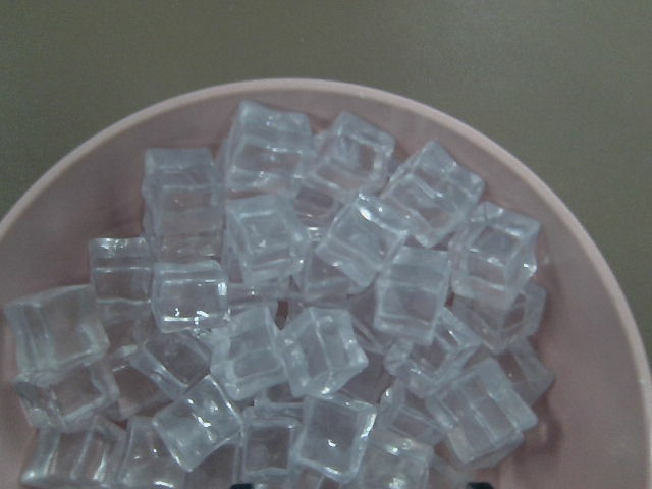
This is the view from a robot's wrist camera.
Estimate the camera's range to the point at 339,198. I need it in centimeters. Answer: Approx. 16.2 centimetres
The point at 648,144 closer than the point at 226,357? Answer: No
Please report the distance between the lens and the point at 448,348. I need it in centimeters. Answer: Approx. 16.1 centimetres
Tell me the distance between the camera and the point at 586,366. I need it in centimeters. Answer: Approx. 14.6 centimetres
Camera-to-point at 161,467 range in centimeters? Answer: Approx. 16.5 centimetres
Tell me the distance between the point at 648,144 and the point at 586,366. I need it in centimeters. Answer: Approx. 14.6 centimetres
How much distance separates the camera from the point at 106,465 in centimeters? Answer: Approx. 16.4 centimetres
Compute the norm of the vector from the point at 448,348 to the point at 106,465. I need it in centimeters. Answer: Approx. 12.5 centimetres
